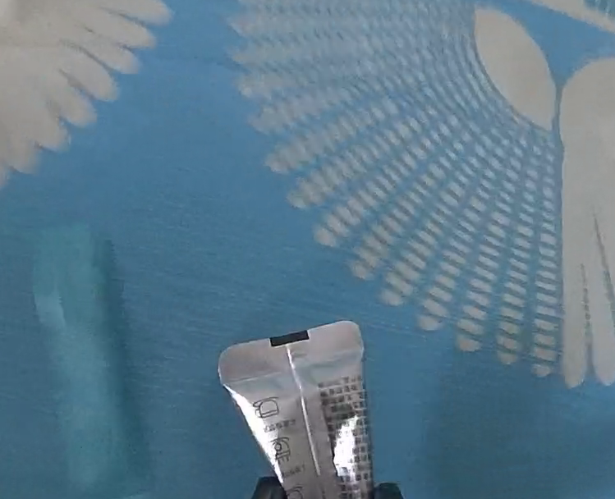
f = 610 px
pixel [50, 93] depth - 9.0 inches.
depth of pixel [257, 163] - 8.6 inches.
pixel [344, 263] distance from lens - 8.2 inches.
